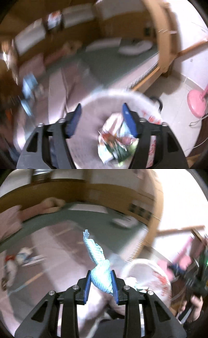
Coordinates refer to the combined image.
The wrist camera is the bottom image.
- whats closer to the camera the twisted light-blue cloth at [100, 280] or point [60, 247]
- The twisted light-blue cloth at [100, 280], it seems.
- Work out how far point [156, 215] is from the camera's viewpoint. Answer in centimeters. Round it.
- About 49 centimeters.
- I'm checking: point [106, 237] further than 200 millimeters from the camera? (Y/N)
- Y
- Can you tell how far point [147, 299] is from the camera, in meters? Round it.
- Its depth is about 0.06 meters.
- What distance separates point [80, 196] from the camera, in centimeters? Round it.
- I'd say 137 centimeters.
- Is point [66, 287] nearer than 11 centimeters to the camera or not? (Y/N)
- N
